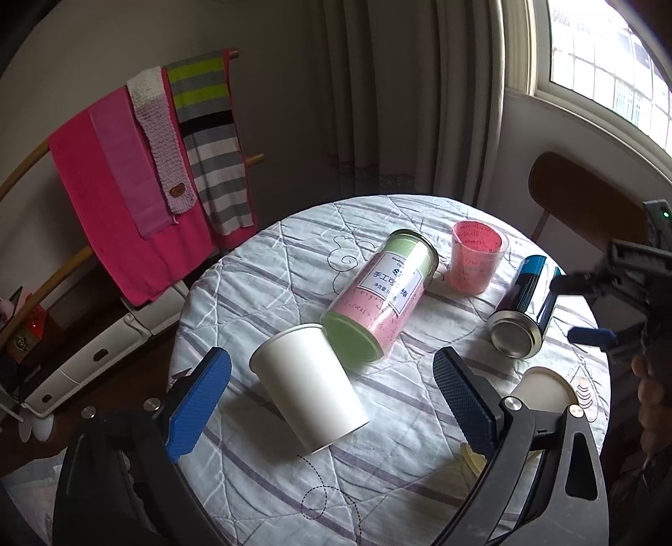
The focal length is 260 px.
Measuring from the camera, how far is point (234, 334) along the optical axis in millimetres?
264

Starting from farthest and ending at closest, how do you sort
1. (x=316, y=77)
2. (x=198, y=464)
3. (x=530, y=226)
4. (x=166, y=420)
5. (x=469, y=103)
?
(x=316, y=77) → (x=530, y=226) → (x=469, y=103) → (x=198, y=464) → (x=166, y=420)

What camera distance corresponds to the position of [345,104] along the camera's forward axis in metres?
0.930

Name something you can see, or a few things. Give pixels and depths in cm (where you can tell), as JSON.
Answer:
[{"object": "green-and-pink canister", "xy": [382, 297], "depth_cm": 20.8}, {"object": "quilted round table", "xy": [294, 261], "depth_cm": 33.8}, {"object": "pink cup", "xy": [474, 261], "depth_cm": 24.0}, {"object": "white paper cup", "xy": [309, 386], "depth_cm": 16.6}, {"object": "towel rack", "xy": [69, 263]}]

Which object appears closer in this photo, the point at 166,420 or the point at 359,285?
the point at 166,420

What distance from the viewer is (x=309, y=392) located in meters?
0.164

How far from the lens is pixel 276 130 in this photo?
1121mm

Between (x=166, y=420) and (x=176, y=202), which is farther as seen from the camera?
(x=176, y=202)

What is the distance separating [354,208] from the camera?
41.4 cm

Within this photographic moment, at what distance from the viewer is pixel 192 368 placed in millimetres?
236

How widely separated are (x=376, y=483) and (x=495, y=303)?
0.231m

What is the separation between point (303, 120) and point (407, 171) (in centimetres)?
62.6

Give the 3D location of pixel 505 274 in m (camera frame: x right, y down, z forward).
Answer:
(0.230, -0.004, 0.283)

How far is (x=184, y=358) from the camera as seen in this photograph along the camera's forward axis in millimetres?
245

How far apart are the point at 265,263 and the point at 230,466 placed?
25.0 centimetres

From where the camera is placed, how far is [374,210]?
405 mm

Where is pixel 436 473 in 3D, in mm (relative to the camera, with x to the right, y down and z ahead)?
(85, 158, 150)

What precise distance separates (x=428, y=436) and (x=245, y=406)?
0.164m
